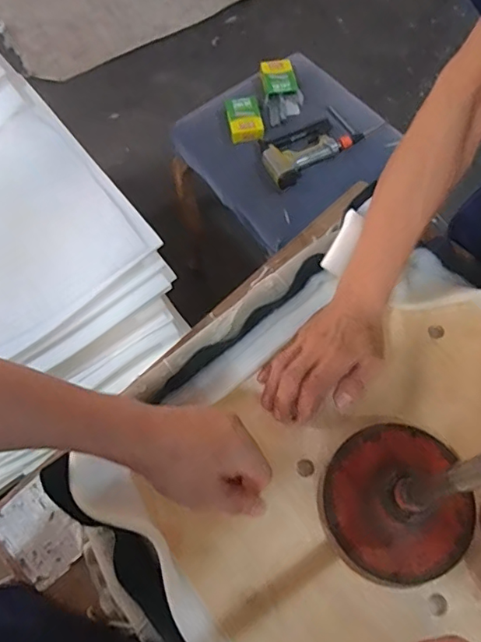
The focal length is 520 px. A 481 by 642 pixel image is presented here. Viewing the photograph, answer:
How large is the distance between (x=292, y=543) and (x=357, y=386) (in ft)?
0.550

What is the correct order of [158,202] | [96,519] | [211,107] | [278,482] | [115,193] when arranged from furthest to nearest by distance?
1. [158,202]
2. [211,107]
3. [115,193]
4. [278,482]
5. [96,519]

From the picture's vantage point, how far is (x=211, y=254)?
1993 mm

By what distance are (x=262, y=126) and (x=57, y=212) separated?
50.6cm

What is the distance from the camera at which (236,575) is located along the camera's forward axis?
0.513m

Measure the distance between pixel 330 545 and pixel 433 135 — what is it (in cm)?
41.3

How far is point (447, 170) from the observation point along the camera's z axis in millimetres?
517

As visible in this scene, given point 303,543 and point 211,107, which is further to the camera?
point 211,107

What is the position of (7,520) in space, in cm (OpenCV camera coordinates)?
(-25.4, 21.6, 58.4)

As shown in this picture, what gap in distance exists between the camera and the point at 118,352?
1.291 metres

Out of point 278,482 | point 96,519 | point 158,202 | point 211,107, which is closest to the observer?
point 96,519

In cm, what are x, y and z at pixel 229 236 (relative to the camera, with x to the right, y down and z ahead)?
(-3.9, -32.3, 197.4)

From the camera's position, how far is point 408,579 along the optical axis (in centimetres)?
50.2

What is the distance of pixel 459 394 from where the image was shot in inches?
22.52

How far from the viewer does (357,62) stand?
7.516ft

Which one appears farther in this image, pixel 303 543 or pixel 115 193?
pixel 115 193

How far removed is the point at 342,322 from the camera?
22.07 inches

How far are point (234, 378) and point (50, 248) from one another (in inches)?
27.47

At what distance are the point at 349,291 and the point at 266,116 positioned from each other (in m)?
0.820

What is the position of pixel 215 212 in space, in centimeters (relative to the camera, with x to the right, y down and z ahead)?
(-9.0, -40.3, 191.7)

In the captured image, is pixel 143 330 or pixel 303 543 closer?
pixel 303 543

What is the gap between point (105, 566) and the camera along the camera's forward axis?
0.502m

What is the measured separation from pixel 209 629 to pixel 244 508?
115 mm
